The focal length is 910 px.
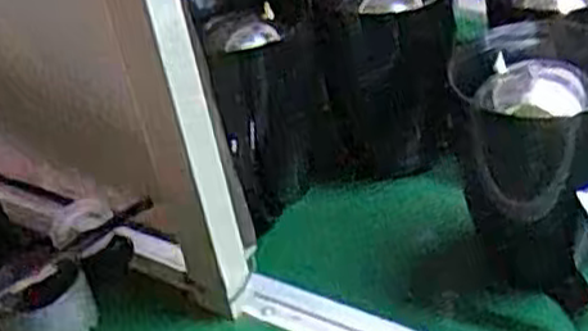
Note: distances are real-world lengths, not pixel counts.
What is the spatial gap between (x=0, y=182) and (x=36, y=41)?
21.7 centimetres

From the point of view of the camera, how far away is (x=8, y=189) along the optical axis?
3.009 feet

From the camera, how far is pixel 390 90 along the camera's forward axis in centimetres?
85.2

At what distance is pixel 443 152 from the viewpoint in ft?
2.741

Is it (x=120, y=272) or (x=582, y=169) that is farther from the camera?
(x=120, y=272)

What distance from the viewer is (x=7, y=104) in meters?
0.877

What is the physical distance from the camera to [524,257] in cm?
74.1

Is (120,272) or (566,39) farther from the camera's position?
(120,272)

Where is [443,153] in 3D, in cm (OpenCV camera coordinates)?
(13.8, -1.1, 83.2)

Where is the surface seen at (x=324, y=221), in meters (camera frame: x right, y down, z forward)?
(0.028, 0.051, 0.838)

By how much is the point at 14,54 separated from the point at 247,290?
28.7 cm

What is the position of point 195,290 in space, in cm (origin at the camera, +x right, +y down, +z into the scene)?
(-8.4, 10.8, 78.7)

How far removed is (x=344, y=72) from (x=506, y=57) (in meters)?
0.173

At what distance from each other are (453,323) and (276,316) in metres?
0.145

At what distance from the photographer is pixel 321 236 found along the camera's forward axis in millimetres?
837

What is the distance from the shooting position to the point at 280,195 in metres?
0.934

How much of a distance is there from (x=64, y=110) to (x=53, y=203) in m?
0.126

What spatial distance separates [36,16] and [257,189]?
286mm

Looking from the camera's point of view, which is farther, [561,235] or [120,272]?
[120,272]

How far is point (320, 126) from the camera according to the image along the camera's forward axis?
2.834 feet

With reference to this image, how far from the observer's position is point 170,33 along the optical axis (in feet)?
2.396
